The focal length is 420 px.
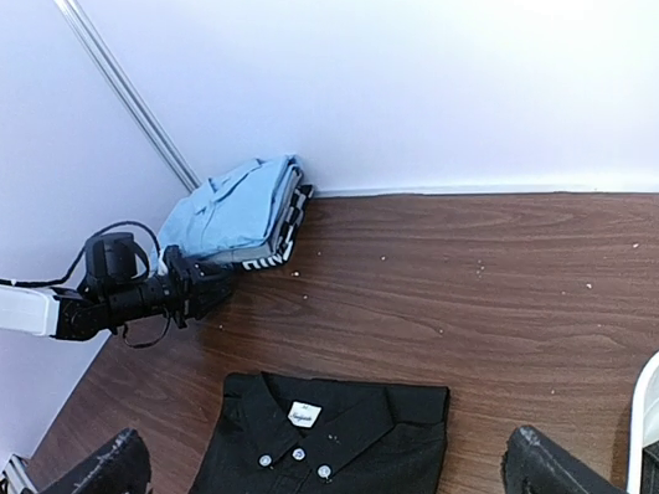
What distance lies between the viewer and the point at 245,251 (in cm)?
64.5

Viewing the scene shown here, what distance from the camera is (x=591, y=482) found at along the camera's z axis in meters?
0.06

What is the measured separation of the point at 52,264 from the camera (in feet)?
2.26

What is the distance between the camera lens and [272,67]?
24.53 inches

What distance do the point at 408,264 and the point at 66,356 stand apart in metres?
0.67

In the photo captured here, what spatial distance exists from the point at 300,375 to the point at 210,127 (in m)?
0.53

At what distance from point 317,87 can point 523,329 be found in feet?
1.49

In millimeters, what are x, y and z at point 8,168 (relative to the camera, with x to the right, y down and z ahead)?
(-584, -139, 600)

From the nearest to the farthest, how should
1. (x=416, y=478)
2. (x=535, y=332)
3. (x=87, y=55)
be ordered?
1. (x=416, y=478)
2. (x=535, y=332)
3. (x=87, y=55)

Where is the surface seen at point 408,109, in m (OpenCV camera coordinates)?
(0.116, -0.198, 0.583)

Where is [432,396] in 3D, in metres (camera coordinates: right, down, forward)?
(0.104, 0.151, 0.398)

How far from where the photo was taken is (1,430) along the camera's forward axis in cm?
58.3

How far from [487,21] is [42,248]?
81.8cm

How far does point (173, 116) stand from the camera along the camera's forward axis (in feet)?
2.65

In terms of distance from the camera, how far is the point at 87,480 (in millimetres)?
66

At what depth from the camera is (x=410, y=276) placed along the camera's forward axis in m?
0.55

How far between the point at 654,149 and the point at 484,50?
27.1cm

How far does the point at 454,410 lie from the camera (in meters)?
0.40

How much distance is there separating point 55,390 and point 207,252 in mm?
449

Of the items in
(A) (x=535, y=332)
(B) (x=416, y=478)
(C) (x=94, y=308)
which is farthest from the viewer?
(C) (x=94, y=308)

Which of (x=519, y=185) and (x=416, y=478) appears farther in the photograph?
(x=519, y=185)

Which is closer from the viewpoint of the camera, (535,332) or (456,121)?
(535,332)

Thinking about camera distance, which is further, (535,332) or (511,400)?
(535,332)
